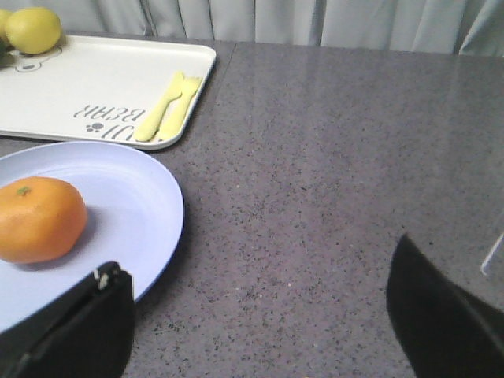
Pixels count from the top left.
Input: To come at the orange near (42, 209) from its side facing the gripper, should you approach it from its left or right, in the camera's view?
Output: right
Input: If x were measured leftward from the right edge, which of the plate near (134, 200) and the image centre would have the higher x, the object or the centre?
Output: the object
